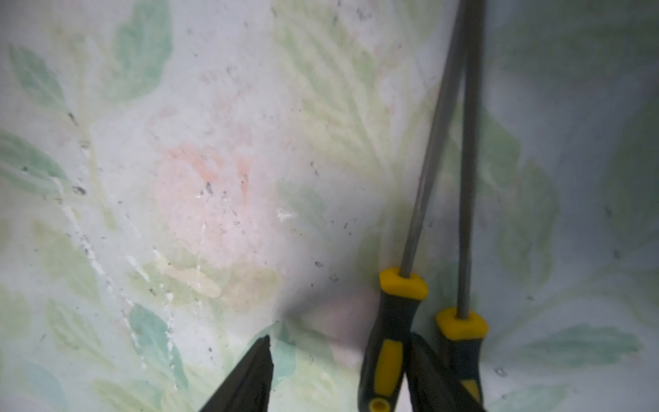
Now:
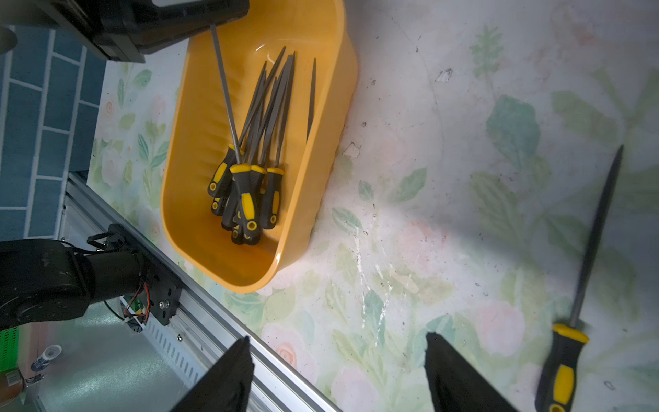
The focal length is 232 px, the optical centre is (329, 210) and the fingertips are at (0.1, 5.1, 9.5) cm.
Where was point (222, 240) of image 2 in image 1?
out of view
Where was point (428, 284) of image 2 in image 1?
[235, 277]
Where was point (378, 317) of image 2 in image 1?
[164, 347]
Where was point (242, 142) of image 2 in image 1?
out of view
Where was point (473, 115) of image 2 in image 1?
out of view
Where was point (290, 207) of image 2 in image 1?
out of view
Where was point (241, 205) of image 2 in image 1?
out of view
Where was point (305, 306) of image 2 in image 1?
[25, 353]
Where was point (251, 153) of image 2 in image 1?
out of view
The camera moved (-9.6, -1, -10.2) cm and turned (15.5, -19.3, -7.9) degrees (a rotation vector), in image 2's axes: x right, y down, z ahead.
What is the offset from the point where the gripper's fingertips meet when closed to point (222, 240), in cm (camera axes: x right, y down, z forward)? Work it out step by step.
Same point in image 1: out of view, so can't triangulate
Depth by eye ~ 26.3 cm
Right of the camera ~ -12.2 cm
Down from the camera ~ 3.2 cm
From the fingertips = (right, down, depth) - fingertips = (-12.2, 3.2, 26.3) - (0.1, 5.1, 9.5) = (-12.3, -1.9, 16.8) cm
Would closing now pinch that exact spot? no
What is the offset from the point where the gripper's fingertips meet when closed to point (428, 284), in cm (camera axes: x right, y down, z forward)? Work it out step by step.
Same point in image 1: (235, 277)
Lens distortion: small
Corrected for the turn = (235, 277) rotated by (-15.5, 19.3, 7.9) degrees = (300, 334)
Disparity in x = 300 - 428 = -128 px
Pixels from centre = 300 - 329 = -29 px
Depth = (focal length * move right - pixels from centre * move ahead) / disparity = (232 * (-9.6) - (-29) * (-10.2)) / (-128) = (-2227.2 - 295.8) / (-128) = -2523 / (-128) = 19.7 cm
Right of the camera ~ 8.4 cm
Down from the camera ~ 5.8 cm
From the fingertips = (right, down, depth) - fingertips = (8.4, 5.8, 19.7) - (0.1, 5.1, 9.5) = (8.3, 0.7, 10.2) cm
Would closing now pinch that exact spot? no
